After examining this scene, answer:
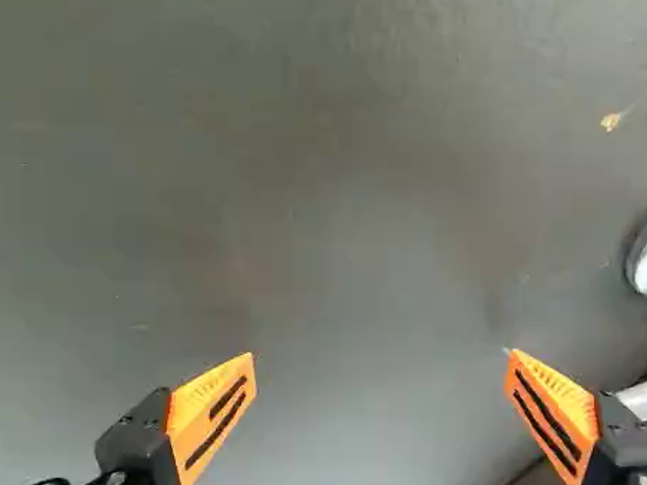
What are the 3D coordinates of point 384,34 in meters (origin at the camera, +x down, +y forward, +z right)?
(-0.064, 0.112, 0.020)

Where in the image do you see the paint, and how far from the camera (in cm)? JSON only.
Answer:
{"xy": [610, 119], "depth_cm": 11.9}

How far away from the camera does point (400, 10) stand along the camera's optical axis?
10.9 centimetres

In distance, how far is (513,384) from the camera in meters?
0.163

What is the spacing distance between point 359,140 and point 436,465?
0.297m

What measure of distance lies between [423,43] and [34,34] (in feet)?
0.384

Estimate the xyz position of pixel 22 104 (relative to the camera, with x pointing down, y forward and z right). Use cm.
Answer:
(-4.4, 13.1, -9.8)

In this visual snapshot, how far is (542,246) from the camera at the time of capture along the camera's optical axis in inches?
5.88

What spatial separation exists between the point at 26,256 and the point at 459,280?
19.5 cm

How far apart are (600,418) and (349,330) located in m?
0.119

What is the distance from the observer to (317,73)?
0.391ft

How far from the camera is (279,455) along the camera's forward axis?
0.262 metres

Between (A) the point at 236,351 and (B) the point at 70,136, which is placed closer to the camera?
(B) the point at 70,136

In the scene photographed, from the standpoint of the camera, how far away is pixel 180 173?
140 millimetres

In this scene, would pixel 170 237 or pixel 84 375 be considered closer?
pixel 170 237

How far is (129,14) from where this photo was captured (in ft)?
0.378

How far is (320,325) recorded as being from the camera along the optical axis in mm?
182

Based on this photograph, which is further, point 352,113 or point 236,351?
point 236,351
